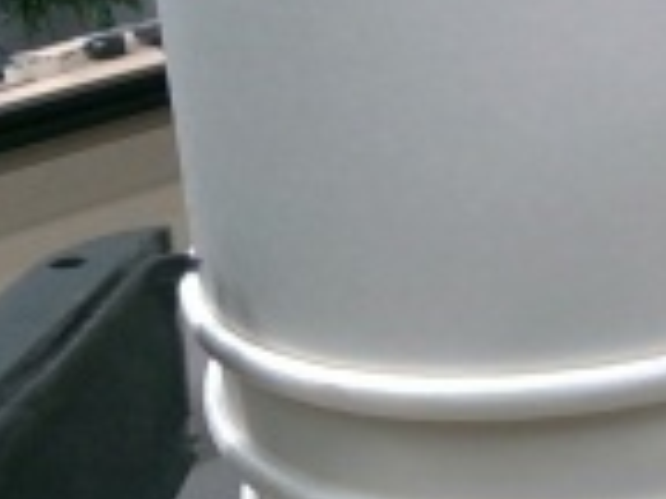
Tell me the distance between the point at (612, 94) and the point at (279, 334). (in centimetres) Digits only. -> 3.1
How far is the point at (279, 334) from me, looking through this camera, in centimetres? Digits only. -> 7.7
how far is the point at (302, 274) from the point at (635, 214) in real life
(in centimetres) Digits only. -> 2.4
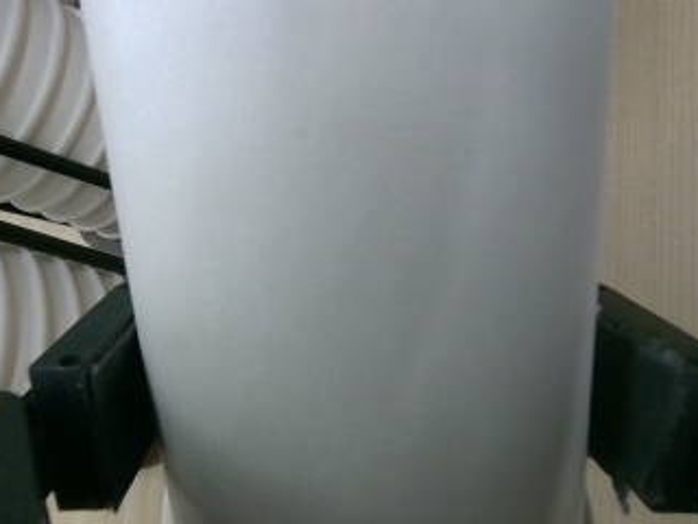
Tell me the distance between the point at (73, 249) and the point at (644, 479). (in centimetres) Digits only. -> 17.5
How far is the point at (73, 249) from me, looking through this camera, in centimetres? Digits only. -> 16.6
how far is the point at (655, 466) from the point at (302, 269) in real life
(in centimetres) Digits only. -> 5.3
